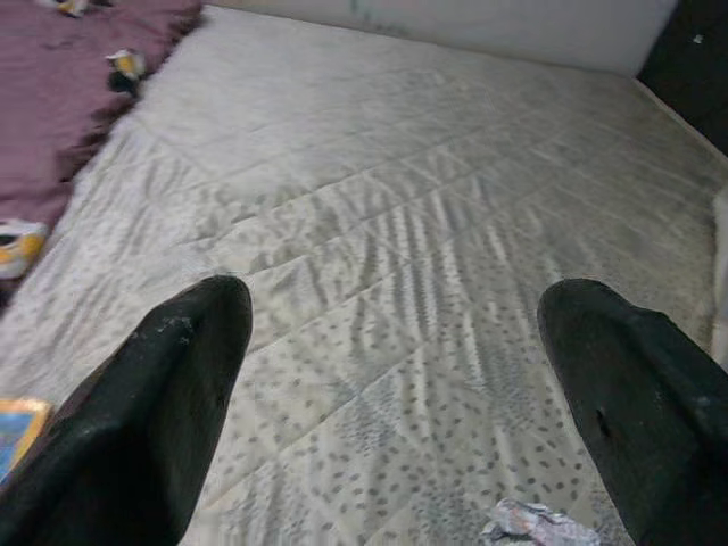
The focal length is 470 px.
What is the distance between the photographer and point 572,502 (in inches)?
15.96

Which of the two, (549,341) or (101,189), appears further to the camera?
(101,189)

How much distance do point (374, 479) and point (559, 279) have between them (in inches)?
15.03

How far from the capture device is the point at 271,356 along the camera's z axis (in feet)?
1.52

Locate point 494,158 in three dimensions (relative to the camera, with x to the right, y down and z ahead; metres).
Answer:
(0.234, -0.211, 0.846)

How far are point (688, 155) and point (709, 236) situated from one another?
329 mm

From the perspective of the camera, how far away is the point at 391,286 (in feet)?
1.85

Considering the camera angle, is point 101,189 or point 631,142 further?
point 631,142

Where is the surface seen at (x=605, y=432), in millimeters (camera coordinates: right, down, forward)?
(40, 27, 78)

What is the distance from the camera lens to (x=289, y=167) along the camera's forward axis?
71.2 cm

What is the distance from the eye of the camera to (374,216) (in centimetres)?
65.8

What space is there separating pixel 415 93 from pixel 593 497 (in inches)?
32.93

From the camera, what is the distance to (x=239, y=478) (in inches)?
14.85

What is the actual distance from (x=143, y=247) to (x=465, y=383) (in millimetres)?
398

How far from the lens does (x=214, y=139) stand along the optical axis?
0.74 metres

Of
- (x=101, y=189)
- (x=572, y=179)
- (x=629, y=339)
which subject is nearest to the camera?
(x=629, y=339)

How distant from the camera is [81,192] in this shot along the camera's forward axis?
0.60 meters

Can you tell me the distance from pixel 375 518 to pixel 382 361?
0.502 feet

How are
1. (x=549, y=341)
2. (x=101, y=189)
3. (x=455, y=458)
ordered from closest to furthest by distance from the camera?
(x=549, y=341)
(x=455, y=458)
(x=101, y=189)

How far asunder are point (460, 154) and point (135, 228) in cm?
55.0

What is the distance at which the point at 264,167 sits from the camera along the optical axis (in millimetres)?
702

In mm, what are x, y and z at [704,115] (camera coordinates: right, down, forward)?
(805, -379, 1094)

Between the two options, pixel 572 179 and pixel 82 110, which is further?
pixel 572 179
